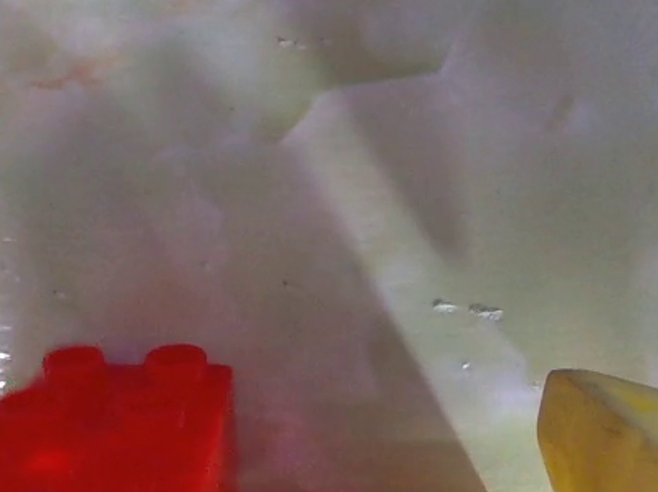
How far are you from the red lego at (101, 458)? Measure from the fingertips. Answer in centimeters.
2.6 centimeters
